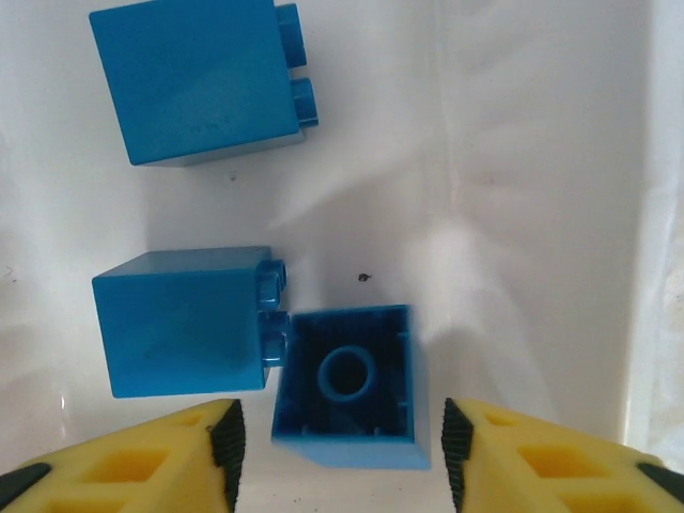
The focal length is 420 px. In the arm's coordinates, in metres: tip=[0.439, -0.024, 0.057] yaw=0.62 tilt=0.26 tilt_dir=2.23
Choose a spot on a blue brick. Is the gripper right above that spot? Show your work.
Blue brick: pixel (353, 390)
Spot straight below the gripper: (345, 396)
Gap right in the image: about 0.002 m
Gap up in the image: about -0.003 m
Image right, in the arm's axes = (cos(yaw), sin(yaw)) = (cos(0.62), sin(0.62)) = (0.814, 0.581)
Image up, in the arm's axes = (-sin(yaw), cos(yaw)) = (-0.581, 0.814)
Move = gap right * image right + gap up * image up = 0.002 * (0.814, 0.581) + (-0.003) * (-0.581, 0.814) = (0.003, -0.001) m
Goal = tip + move = (0.439, -0.024) + (0.003, -0.001) = (0.442, -0.025) m
Length of the move = sqrt(0.003^2 + (-0.001)^2) = 0.003 m
Lined up (within 0.02 m)? 0.003 < 0.02, so yes
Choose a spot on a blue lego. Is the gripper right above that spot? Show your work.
Blue lego: pixel (203, 88)
Spot straight below the gripper: (345, 396)
Gap right in the image: about -0.031 m
Gap up in the image: about 0.072 m
Image right, in the arm's axes = (cos(yaw), sin(yaw)) = (cos(0.62), sin(0.62)) = (0.814, 0.581)
Image up, in the arm's axes = (-sin(yaw), cos(yaw)) = (-0.581, 0.814)
Move = gap right * image right + gap up * image up = -0.031 * (0.814, 0.581) + 0.072 * (-0.581, 0.814) = (-0.067, 0.041) m
Goal = tip + move = (0.439, -0.024) + (-0.067, 0.041) = (0.372, 0.017) m
Length of the move = sqrt((-0.067)^2 + 0.041^2) = 0.079 m
Lined up (within 0.02 m)? 0.079 >= 0.02, so no
